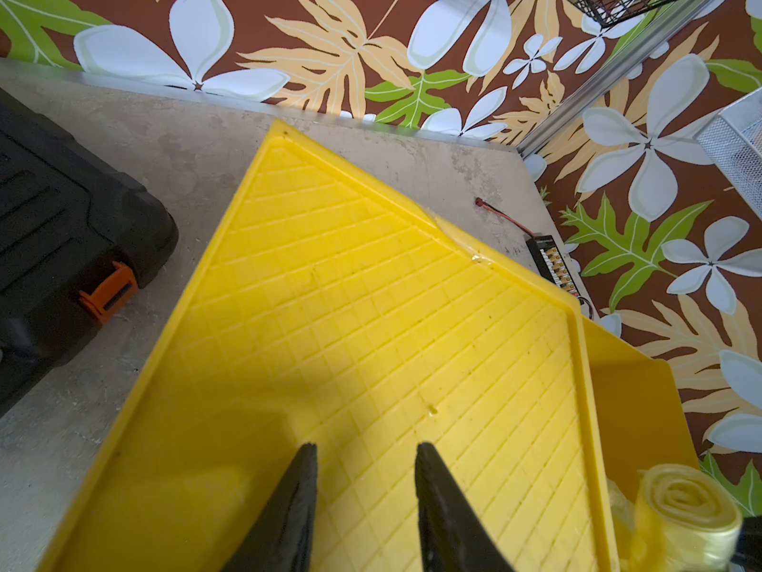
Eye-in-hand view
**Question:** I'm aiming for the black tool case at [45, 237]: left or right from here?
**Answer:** Confirmed: left.

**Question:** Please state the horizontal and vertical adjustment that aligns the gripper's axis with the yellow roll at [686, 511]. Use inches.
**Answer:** To center the yellow roll at [686, 511] on the tool axis, the gripper moves 7.1 inches to the right and 4.1 inches down.

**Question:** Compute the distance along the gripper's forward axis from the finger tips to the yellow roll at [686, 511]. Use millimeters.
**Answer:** Looks like 44 millimeters.

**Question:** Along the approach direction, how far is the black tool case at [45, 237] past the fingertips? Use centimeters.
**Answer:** Approx. 13.3 centimeters.

